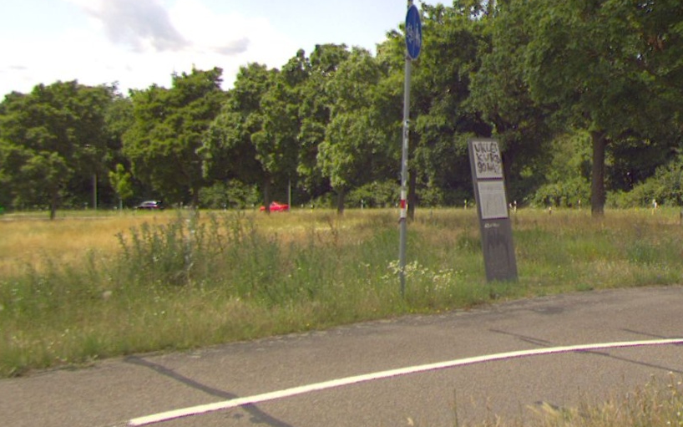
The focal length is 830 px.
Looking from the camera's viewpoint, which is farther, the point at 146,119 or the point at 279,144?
the point at 146,119

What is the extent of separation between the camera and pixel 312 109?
61.3 metres

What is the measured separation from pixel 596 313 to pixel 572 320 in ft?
1.94

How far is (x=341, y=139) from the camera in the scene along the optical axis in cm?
5238

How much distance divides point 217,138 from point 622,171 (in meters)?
34.8

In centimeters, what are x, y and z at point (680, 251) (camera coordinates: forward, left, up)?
(1291, -552, -62)

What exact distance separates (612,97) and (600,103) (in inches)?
40.9

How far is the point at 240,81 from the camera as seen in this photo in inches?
2881

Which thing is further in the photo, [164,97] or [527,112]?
[164,97]

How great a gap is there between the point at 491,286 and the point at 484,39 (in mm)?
28945

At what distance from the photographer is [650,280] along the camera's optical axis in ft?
37.6

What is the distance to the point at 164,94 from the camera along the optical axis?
81763mm

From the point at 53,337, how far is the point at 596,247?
31.8 feet

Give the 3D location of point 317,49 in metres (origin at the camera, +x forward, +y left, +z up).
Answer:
(65.64, 1.70, 12.32)

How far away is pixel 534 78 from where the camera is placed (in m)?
20.6

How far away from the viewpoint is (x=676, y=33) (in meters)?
16.8

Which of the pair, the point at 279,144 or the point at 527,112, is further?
the point at 279,144

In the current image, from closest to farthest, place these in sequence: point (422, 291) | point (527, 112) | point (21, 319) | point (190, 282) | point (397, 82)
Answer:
point (21, 319) < point (190, 282) < point (422, 291) < point (527, 112) < point (397, 82)

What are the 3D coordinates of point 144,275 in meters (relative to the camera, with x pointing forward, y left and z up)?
(10.09, 2.21, -0.68)

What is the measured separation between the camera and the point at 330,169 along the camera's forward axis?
172 feet

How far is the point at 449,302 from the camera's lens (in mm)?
9419

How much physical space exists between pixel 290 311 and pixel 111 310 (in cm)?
158

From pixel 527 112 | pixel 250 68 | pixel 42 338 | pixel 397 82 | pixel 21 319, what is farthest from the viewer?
pixel 250 68
